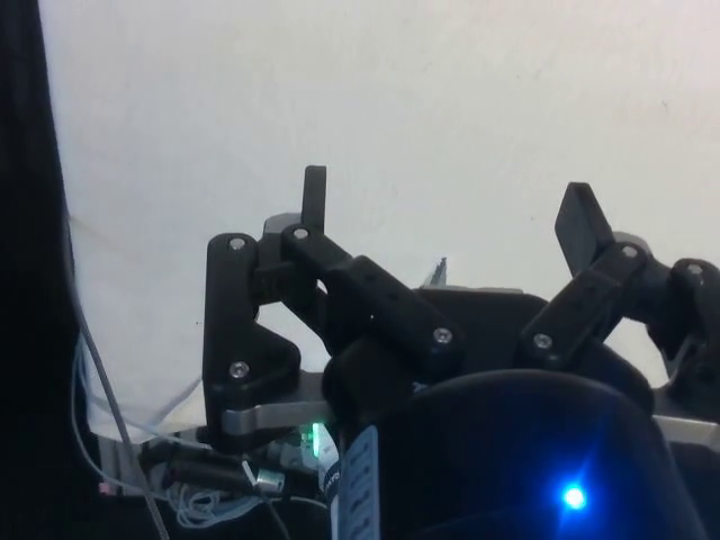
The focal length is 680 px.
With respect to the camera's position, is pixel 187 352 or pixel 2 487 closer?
pixel 187 352

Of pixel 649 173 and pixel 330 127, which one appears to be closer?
pixel 330 127

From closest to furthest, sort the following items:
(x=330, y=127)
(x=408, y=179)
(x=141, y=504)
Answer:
(x=330, y=127) → (x=408, y=179) → (x=141, y=504)

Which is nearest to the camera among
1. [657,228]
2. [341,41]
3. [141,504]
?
[341,41]

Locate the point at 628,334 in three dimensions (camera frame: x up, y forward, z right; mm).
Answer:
(-65, 853, 330)

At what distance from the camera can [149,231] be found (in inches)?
27.03

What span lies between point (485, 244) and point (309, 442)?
0.342 meters

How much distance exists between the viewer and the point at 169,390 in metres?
0.855

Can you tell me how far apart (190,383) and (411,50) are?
1.608ft

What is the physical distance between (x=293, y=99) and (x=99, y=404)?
489 mm

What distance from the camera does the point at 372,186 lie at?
0.670 meters

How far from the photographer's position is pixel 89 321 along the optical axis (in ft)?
2.513

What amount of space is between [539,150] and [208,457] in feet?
1.927

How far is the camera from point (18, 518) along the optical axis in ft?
3.344

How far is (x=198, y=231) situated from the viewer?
27.23 inches

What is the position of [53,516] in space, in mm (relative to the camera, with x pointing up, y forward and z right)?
(-350, 1028, -460)

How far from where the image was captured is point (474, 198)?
0.690 meters

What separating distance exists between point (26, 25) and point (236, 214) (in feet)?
0.781

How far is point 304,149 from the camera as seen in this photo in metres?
0.635

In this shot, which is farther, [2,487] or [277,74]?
[2,487]

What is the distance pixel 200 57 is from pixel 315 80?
96 mm

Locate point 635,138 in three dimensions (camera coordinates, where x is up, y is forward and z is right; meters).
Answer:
(0.137, 0.657, 0.260)

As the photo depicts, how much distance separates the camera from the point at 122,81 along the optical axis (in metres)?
0.578
